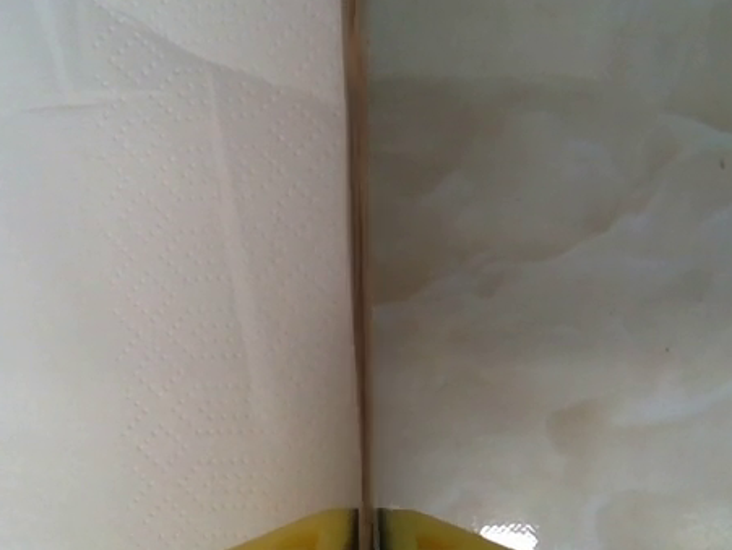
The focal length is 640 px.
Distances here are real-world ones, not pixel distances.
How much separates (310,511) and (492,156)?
3.49 inches

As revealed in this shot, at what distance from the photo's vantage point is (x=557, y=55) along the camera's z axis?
132mm

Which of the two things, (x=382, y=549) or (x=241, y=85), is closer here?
(x=382, y=549)

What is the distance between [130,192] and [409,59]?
0.213ft

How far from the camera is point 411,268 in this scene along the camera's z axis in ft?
0.450

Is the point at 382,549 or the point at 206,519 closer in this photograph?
the point at 382,549

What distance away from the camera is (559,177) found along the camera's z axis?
0.134 metres

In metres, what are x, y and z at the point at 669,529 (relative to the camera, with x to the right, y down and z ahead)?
(0.070, 0.059, 0.143)

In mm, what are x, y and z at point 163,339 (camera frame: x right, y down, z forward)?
(-45, 14, 140)

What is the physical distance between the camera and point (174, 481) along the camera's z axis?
5.65 inches

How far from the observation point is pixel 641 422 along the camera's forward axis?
140mm

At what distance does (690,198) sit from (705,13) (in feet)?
0.122

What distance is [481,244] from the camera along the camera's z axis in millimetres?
136

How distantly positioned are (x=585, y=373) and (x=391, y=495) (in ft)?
0.167

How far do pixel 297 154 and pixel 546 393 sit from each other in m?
0.075

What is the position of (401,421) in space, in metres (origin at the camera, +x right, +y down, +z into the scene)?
(0.008, 0.033, 0.141)

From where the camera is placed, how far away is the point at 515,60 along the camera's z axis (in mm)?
132

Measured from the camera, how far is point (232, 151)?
13.5 cm

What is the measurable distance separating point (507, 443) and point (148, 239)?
0.091 meters

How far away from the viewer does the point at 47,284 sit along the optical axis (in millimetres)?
139

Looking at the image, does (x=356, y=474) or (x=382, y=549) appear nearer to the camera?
(x=382, y=549)
